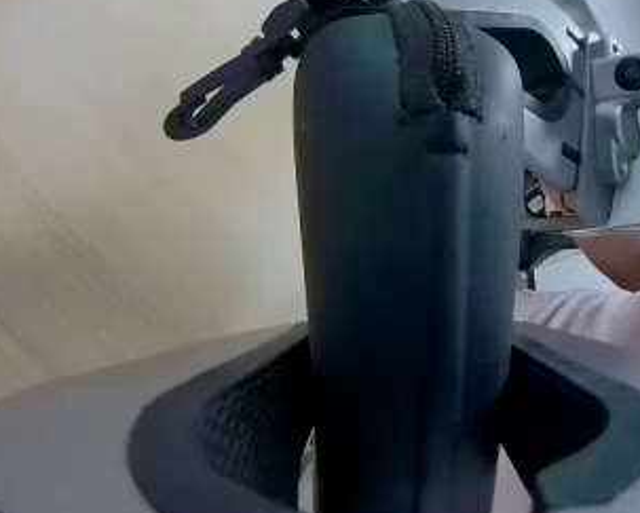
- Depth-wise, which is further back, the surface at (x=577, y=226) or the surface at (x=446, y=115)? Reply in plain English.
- Of the surface at (x=577, y=226) and the surface at (x=446, y=115), the more distant from the viewpoint is the surface at (x=577, y=226).
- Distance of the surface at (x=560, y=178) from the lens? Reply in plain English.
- Looking through the camera, the surface at (x=560, y=178) is about 10.8 centimetres away.
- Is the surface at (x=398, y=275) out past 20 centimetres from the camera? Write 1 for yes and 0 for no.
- 0
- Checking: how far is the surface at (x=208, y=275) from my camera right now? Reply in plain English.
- From where the picture was taken, the surface at (x=208, y=275) is about 26.9 centimetres away.
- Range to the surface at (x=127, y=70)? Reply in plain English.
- The image puts the surface at (x=127, y=70) at a depth of 25.6 centimetres.
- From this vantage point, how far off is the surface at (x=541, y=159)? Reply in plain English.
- From the viewpoint of this photo, the surface at (x=541, y=159) is 10.6 centimetres away.
